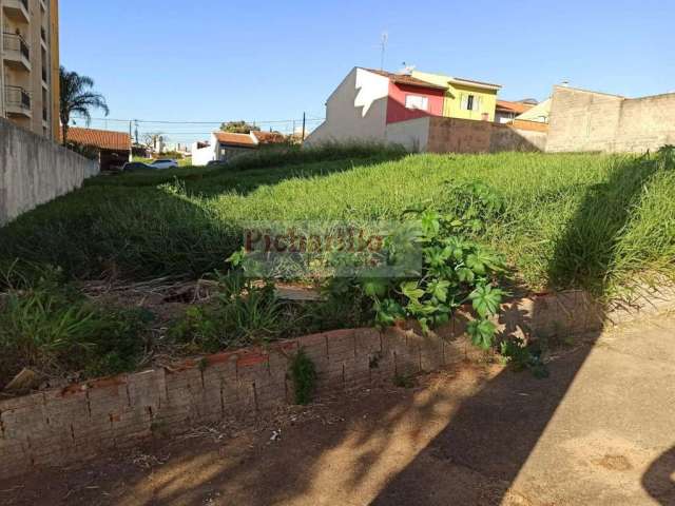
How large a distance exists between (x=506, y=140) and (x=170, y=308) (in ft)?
55.6

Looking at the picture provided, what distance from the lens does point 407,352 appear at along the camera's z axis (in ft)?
8.97

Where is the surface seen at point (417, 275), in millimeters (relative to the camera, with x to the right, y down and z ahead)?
(472, 135, 2764)

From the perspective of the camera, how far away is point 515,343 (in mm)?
3080

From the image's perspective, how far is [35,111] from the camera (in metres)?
23.8

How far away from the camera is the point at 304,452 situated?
202cm

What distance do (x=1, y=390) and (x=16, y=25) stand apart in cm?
2719

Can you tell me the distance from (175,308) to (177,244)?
106 cm

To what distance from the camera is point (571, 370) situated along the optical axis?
113 inches

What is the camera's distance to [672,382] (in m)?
2.72

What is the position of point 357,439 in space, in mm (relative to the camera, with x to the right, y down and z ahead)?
(89, 851, 2131)

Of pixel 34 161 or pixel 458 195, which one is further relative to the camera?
pixel 34 161

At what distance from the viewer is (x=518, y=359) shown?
114 inches

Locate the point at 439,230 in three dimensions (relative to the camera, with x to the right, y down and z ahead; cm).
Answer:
(64, -14, 293)

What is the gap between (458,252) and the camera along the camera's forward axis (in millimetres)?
2785

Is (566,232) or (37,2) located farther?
(37,2)

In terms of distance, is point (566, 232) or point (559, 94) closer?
point (566, 232)

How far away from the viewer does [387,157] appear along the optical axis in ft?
46.5

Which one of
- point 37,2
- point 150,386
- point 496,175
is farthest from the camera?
point 37,2

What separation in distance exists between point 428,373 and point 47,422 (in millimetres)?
1946

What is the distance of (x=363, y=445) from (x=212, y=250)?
2123 millimetres

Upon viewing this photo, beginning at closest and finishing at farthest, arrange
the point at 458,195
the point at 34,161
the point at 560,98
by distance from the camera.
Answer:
1. the point at 458,195
2. the point at 34,161
3. the point at 560,98

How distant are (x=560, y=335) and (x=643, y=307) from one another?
94cm
